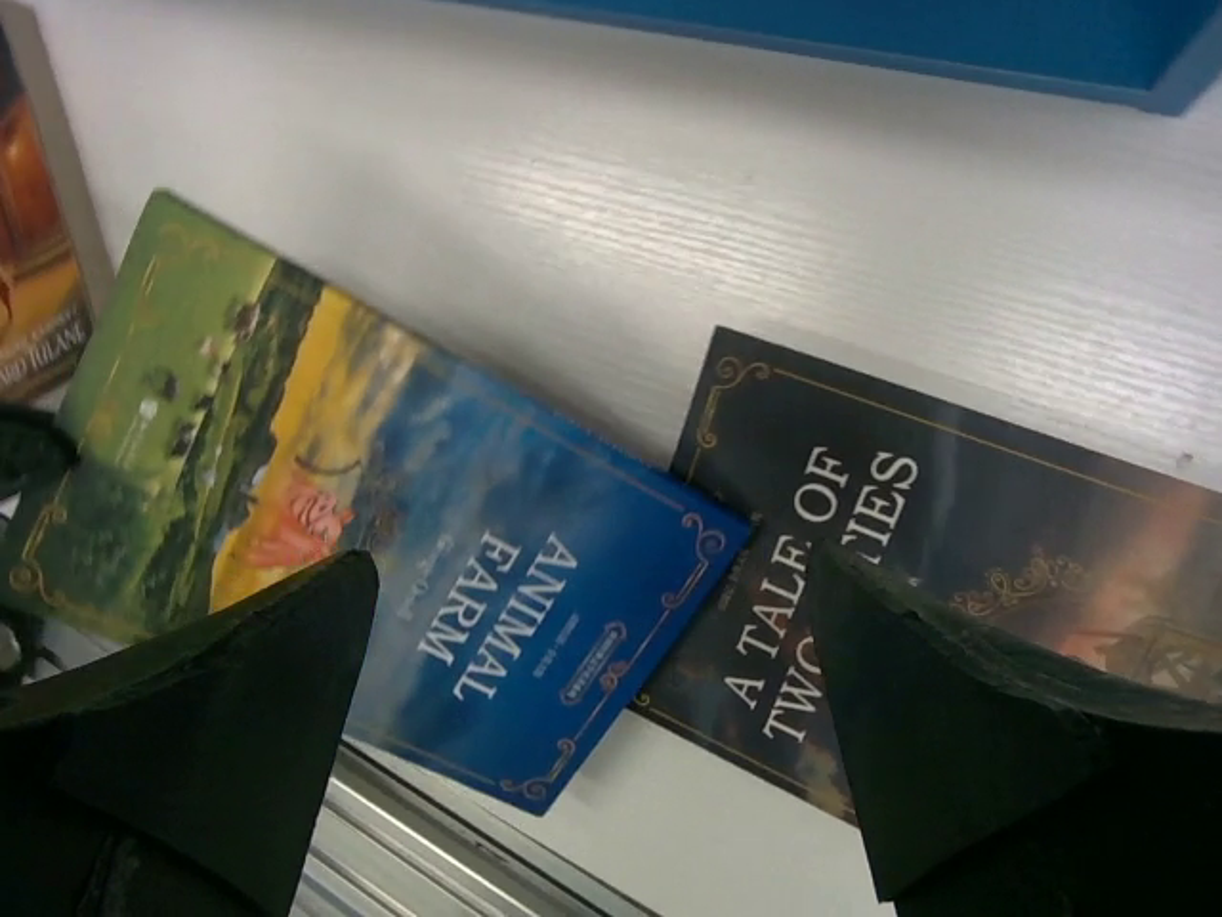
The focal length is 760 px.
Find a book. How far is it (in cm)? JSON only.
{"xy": [260, 425], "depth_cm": 23.8}
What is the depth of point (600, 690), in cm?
27.2
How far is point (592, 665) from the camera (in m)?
0.269
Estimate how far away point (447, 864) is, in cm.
34.8
